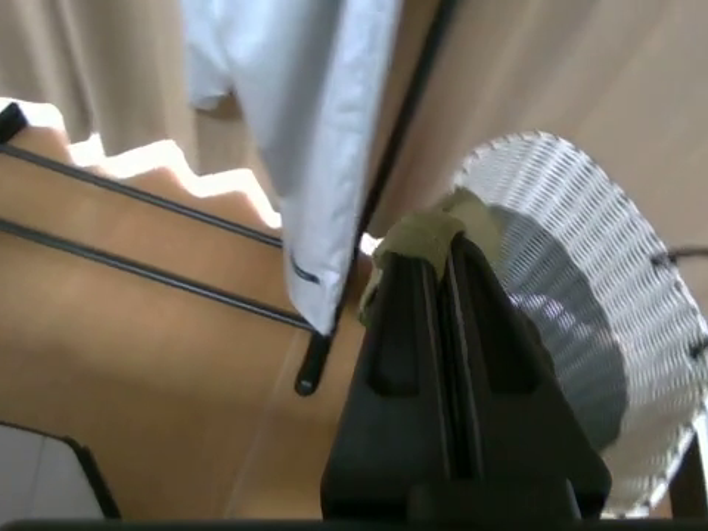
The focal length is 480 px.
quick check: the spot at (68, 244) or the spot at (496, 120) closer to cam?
spot at (496, 120)
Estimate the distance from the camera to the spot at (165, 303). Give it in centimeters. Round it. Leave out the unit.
88
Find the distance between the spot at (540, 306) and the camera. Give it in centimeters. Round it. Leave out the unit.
84
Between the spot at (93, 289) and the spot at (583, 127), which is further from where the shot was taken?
spot at (93, 289)
